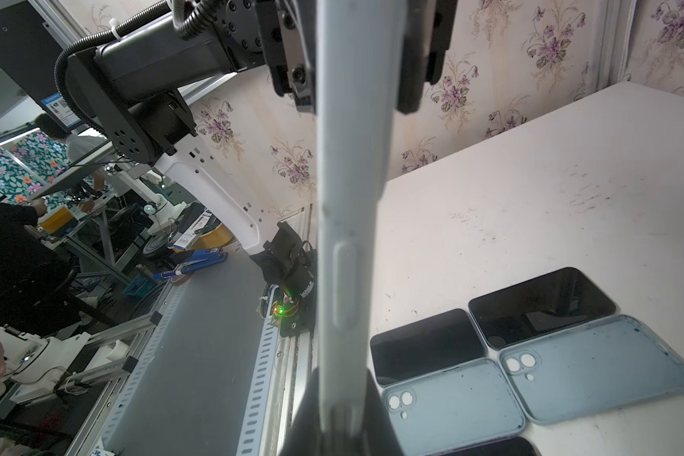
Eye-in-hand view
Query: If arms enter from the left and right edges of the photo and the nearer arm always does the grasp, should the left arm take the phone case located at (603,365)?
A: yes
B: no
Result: B
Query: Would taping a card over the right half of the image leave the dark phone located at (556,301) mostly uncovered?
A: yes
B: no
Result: B
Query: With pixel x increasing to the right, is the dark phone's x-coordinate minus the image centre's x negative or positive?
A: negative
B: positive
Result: B
